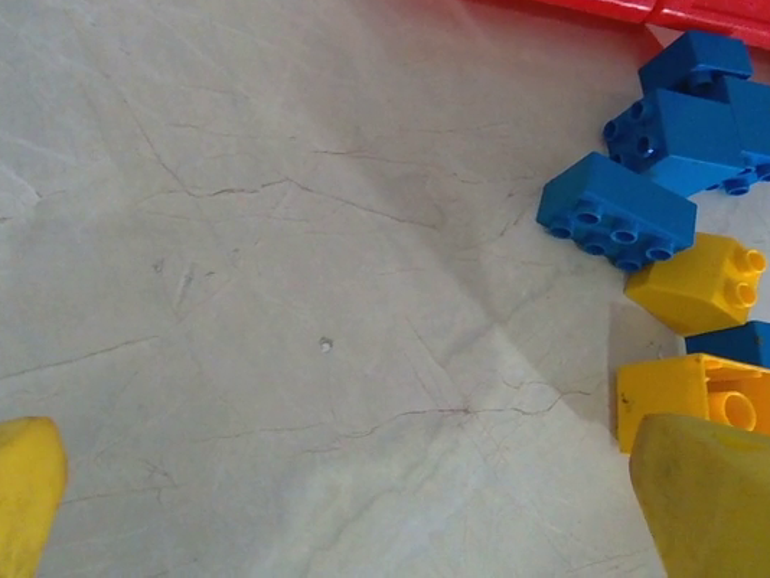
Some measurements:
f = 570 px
Whats the length of the square blue brick at (625,218) Answer: 2.1 inches
For a 2.5 inches opening, is the square blue brick at (625,218) narrow enough? Answer: yes
Estimate depth: the hollow yellow brick at (701,290). Answer: 8.2 inches
